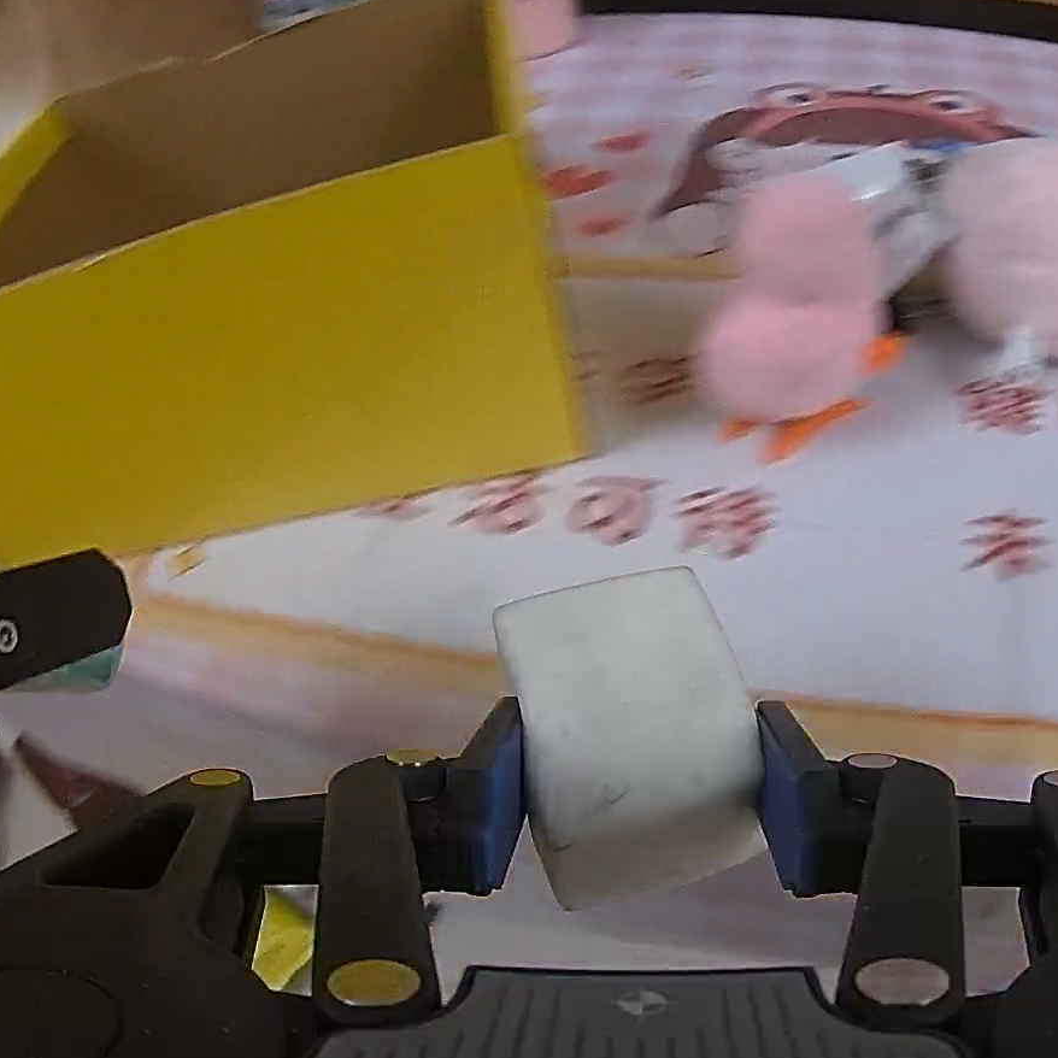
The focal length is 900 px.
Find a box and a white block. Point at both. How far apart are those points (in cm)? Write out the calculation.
Box: pixel (234, 358), depth ≈ 24.5 cm
White block: pixel (626, 733), depth ≈ 12.7 cm
Gap across the image ≈ 14.1 cm
Depth gap = 24.5 - 12.7 = 11.8 cm
Distance = √(gap across the image² + depth gap²) = √(14.1² + 11.8²) = 18.4 cm
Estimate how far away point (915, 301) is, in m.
0.338
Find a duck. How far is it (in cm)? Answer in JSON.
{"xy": [789, 322], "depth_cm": 25.7}
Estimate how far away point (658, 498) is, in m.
0.286
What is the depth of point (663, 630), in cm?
14.1
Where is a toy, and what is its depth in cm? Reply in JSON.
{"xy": [1036, 237], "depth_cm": 26.5}
